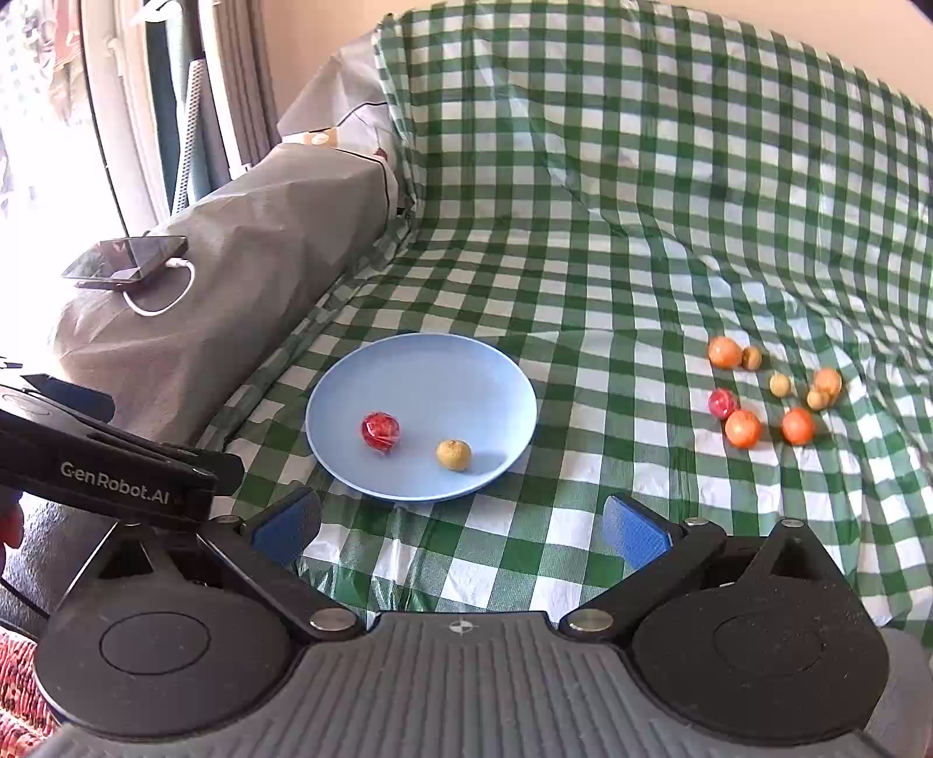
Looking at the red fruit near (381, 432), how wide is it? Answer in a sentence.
That'd be about 3.2 cm.
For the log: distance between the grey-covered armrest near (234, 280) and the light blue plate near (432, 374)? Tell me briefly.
Around 21.6 cm, point to point.
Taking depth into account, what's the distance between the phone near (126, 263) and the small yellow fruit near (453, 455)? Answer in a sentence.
The distance is about 34.9 cm.
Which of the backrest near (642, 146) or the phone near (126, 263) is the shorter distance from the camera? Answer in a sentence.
The phone is closer.
